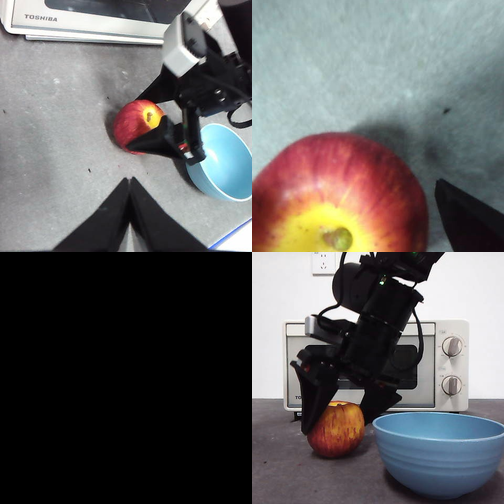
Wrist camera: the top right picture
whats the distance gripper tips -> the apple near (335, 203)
4.2 cm.
